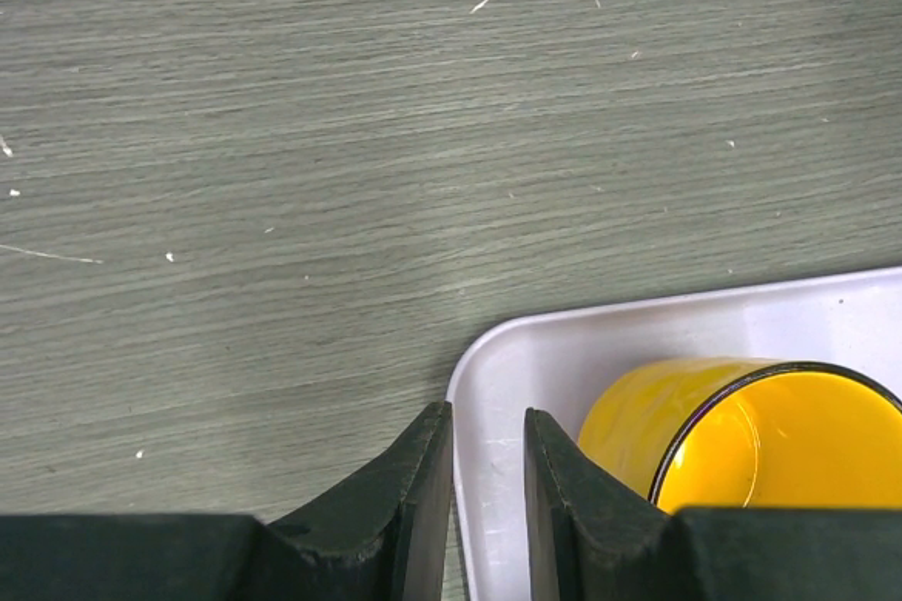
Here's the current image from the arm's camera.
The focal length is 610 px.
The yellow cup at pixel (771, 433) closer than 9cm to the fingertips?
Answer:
No.
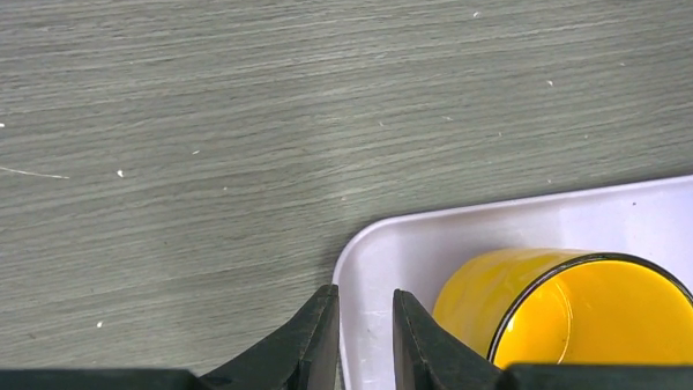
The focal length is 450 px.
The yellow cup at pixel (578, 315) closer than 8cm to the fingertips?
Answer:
No.
